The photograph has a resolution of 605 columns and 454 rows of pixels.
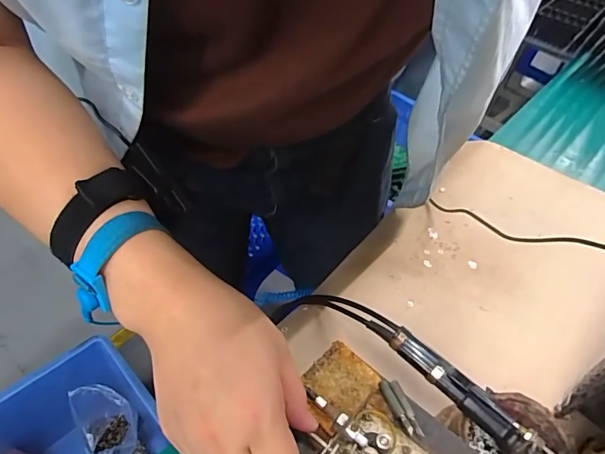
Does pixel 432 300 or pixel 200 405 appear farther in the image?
pixel 432 300

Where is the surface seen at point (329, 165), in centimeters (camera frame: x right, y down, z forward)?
(2.7, -6.7, 51.4)

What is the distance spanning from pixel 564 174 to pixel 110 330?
1.089m

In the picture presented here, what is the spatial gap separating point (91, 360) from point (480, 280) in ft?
2.454

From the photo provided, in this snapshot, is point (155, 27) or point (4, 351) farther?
point (4, 351)

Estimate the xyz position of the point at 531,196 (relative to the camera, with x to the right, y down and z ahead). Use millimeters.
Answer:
(286, -35, 616)

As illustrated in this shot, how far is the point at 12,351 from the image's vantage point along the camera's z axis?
108.0cm

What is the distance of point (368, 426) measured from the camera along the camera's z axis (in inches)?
12.01

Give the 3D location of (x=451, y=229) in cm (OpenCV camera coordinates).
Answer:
(16.8, 0.6, 54.2)

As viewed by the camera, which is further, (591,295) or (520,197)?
(520,197)

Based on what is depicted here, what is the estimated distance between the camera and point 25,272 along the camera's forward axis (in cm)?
118.1

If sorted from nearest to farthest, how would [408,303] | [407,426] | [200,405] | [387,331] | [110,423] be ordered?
[200,405] → [407,426] → [387,331] → [408,303] → [110,423]

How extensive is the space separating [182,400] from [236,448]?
0.041 m

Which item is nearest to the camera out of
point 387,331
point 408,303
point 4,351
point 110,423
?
point 387,331

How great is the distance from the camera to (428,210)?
55.1cm

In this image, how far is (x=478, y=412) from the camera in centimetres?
35.0

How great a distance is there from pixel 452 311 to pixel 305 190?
7.91 inches

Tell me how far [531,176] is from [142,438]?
92.6 cm

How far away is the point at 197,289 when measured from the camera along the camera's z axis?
0.254 m

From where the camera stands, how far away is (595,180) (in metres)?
0.650

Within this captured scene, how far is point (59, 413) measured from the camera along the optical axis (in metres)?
0.901

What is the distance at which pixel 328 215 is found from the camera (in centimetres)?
64.8

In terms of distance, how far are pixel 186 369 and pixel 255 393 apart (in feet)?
0.143
